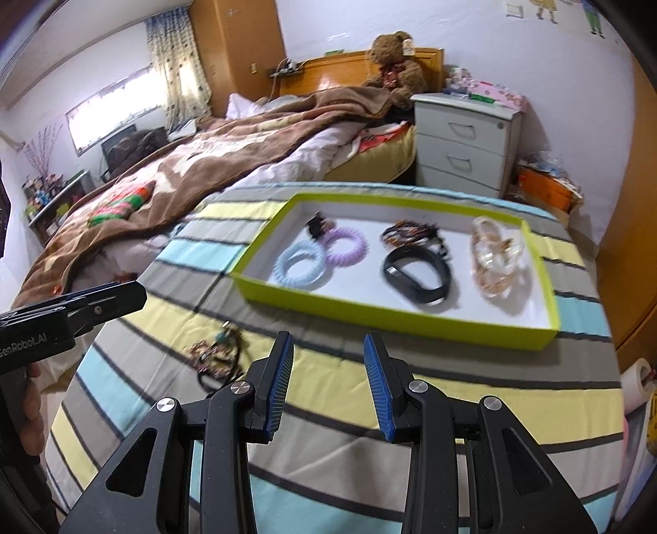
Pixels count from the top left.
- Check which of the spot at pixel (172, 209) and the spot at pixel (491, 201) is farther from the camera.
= spot at pixel (172, 209)
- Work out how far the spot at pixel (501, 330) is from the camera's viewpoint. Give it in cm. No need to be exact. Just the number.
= 14
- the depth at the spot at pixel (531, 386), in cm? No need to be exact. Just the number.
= 13
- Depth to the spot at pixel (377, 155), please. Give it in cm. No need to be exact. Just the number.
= 84
